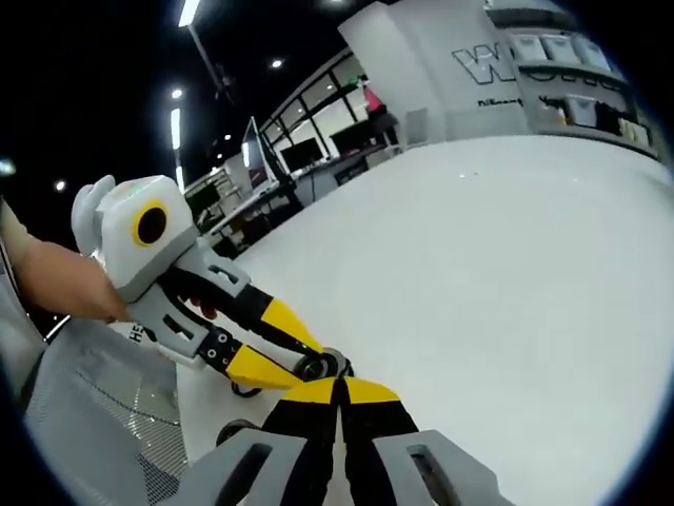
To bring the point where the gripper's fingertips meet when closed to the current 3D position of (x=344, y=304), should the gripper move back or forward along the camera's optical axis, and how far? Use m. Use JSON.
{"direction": "forward", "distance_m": 0.088}

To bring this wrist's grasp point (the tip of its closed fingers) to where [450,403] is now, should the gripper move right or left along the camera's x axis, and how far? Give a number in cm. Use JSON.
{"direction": "right", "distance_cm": 5.8}

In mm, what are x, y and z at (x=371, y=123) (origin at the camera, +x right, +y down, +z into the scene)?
(355, -1626, 2145)

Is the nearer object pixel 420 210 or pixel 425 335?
pixel 425 335

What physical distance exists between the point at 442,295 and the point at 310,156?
107.86 inches

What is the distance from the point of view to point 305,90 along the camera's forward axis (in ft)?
9.95

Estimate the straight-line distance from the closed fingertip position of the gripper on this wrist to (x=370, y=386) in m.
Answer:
0.04

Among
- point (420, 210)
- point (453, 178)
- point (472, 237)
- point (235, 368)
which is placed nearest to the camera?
point (235, 368)

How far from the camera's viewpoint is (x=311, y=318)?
216 millimetres

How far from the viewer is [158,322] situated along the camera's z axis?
0.335 ft

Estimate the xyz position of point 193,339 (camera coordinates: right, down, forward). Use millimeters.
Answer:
(-88, 44, 107)

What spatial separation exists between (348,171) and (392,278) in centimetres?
209.2

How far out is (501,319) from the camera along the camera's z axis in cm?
12.3

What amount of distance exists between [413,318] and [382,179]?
1.690 ft

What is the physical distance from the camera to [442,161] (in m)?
0.52

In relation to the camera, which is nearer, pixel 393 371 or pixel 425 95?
pixel 393 371

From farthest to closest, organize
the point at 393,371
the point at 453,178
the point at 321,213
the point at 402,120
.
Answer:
1. the point at 402,120
2. the point at 321,213
3. the point at 453,178
4. the point at 393,371

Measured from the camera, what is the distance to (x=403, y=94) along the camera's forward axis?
175.5cm

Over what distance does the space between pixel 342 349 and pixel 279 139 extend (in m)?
4.99

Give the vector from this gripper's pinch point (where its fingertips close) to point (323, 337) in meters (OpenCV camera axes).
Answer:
(-0.018, 0.000, 0.062)

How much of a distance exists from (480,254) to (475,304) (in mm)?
65

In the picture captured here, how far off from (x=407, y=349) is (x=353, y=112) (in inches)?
148.03

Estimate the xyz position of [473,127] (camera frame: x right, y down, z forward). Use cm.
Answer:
(66.1, -69.3, 79.7)

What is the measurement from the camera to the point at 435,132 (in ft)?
5.95

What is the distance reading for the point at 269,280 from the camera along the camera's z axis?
335mm

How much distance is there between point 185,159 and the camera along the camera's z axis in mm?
3209

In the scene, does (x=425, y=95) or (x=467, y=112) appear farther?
(x=425, y=95)
